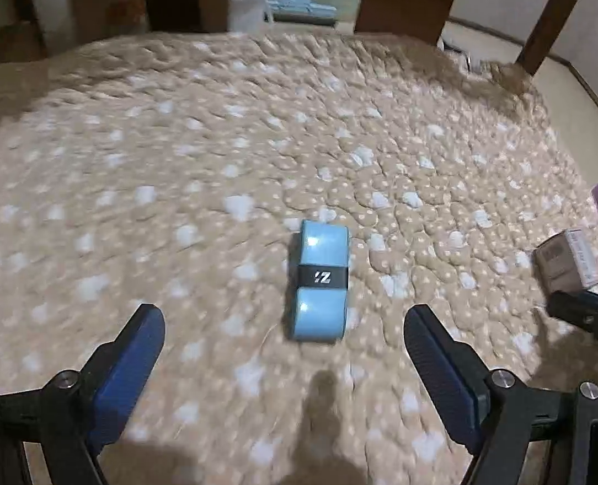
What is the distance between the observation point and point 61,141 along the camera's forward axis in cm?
21.0

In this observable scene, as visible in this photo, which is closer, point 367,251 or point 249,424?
point 249,424

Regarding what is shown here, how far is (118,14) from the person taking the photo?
866 mm

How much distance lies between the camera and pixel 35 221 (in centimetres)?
17.1

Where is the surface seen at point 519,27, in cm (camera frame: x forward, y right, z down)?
(135.5, 130.9, -120.1)

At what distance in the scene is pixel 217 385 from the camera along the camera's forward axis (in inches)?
5.92

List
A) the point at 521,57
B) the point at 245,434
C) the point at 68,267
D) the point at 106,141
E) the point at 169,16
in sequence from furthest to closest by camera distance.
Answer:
the point at 521,57 → the point at 169,16 → the point at 106,141 → the point at 68,267 → the point at 245,434

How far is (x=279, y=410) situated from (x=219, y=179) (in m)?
0.138

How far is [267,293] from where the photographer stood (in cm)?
17.8

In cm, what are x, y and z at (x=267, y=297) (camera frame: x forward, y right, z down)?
(17.7, -1.7, 2.9)

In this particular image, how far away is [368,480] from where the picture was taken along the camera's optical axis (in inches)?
5.33

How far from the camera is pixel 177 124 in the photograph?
229 millimetres

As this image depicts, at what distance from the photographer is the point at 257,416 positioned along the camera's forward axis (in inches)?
5.76

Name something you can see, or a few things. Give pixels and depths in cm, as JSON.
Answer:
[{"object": "spotted quilt", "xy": [176, 157], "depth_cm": 20.9}, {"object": "blue roll", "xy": [320, 281], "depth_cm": 17.0}]

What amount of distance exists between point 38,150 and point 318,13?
1200 millimetres

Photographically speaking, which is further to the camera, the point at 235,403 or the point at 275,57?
the point at 275,57

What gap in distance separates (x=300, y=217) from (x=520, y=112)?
30.8 centimetres

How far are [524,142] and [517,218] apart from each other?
11.4 cm
